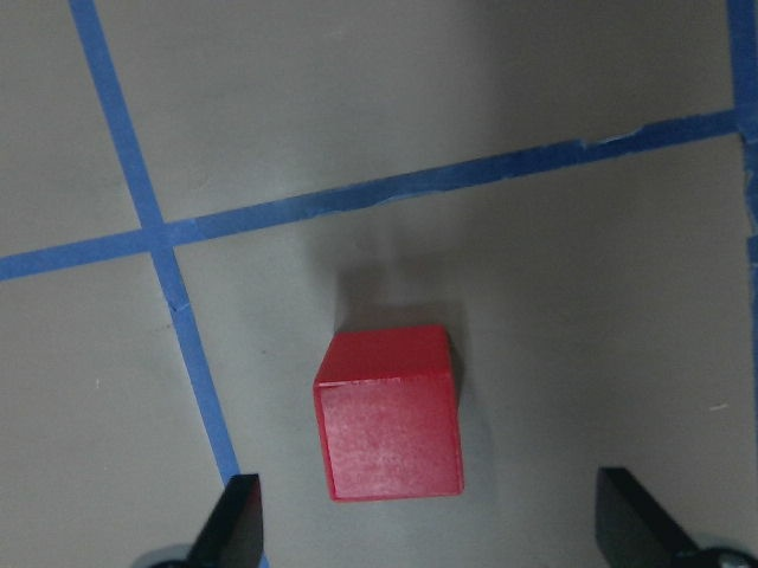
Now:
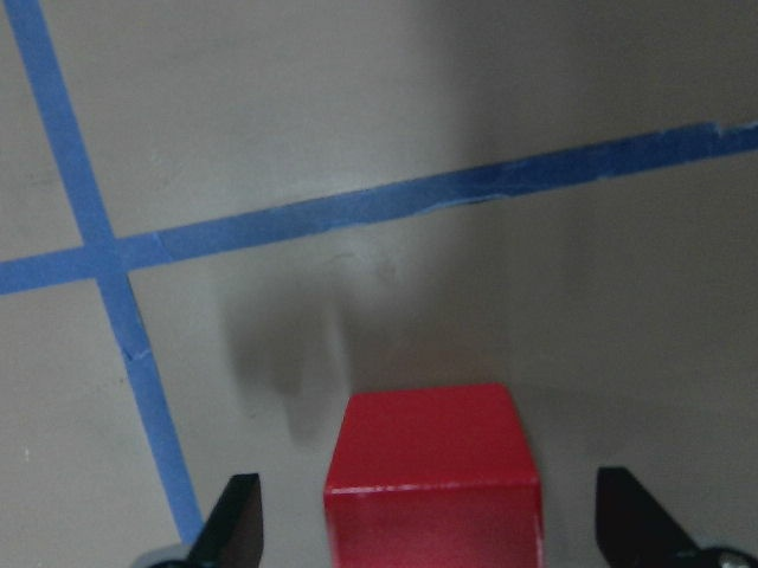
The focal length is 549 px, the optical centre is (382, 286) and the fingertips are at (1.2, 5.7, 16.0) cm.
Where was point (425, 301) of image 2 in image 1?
[384, 267]
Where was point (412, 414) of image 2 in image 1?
[376, 342]
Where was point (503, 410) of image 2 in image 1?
[439, 338]
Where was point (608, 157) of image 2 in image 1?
[508, 164]
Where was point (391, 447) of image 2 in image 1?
[360, 361]
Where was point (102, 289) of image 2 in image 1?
[154, 259]
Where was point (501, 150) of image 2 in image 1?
[435, 159]
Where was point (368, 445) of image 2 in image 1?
[344, 360]
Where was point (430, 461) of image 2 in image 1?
[385, 367]
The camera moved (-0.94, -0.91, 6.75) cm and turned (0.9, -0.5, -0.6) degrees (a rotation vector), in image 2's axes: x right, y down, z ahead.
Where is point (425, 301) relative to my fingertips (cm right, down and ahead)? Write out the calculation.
Same point in image 1: (384, 267)
Lens distortion: small
With the camera's turn undone = (384, 267) rotated by (-0.9, 0.5, 0.6) degrees = (389, 276)
Shift in x = 389 - 425 = -36 px
Pixels from centre = 389 - 382 = 7 px
Depth = (focal length * move right - pixels from centre * move ahead) / shift = (549 * (-0.94) - 7 * 6.75) / (-36) = (-516.06 - 47.25) / (-36) = -563.31 / (-36) = 15.6 cm
Right of the camera = (x - centre x) * depth / focal length = (425 - 382) * 15.6 / 549 = 1.2 cm
Down from the camera = (y - centre y) * depth / focal length = (301 - 286) * 15.6 / 549 = 0.4 cm
From the fingertips = (right, down, depth) - fingertips = (1.2, 0.4, 15.6) - (1.2, 5.7, 16.0) = (0.0, -5.3, -0.4) cm
Between the fingers? no
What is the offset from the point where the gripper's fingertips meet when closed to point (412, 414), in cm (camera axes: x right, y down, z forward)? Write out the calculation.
Same point in image 1: (376, 342)
Lens distortion: small
With the camera's turn undone = (376, 342) rotated by (-0.9, 0.5, 0.6) degrees = (380, 351)
Shift in y = 351 - 414 = -63 px
Pixels from centre = 351 - 286 = 65 px
Depth = (focal length * move down - pixels from centre * move ahead) / shift = (549 * (-0.91) - 65 * 6.75) / (-63) = (-499.59 - 438.75) / (-63) = -938.34 / (-63) = 14.9 cm
Right of the camera = (x - centre x) * depth / focal length = (412 - 382) * 14.9 / 549 = 0.8 cm
Down from the camera = (y - centre y) * depth / focal length = (414 - 286) * 14.9 / 549 = 3.5 cm
From the fingertips = (right, down, depth) - fingertips = (0.8, 3.5, 14.9) - (1.2, 5.7, 16.0) = (-0.4, -2.2, -1.1) cm
Between the fingers? no
